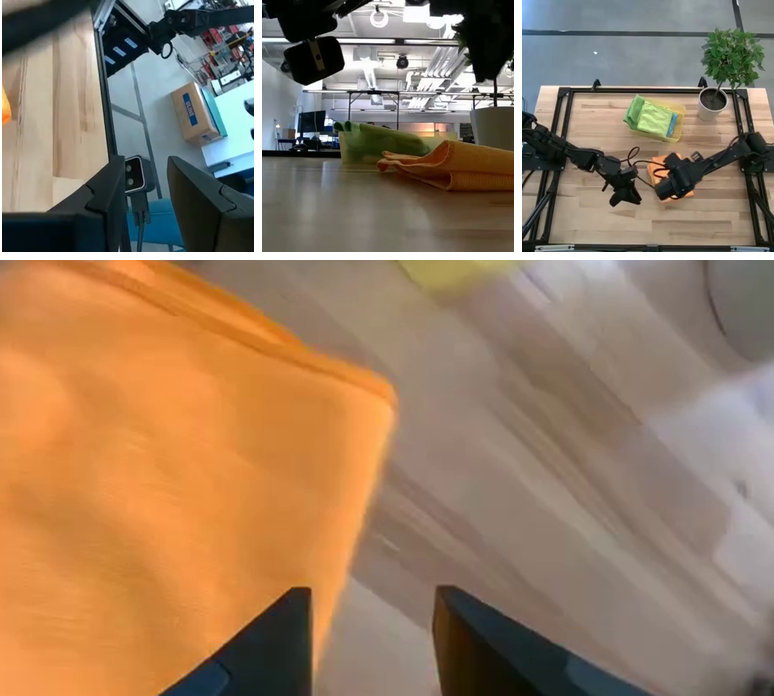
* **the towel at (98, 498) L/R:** Left.
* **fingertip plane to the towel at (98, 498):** 9.3 centimetres.
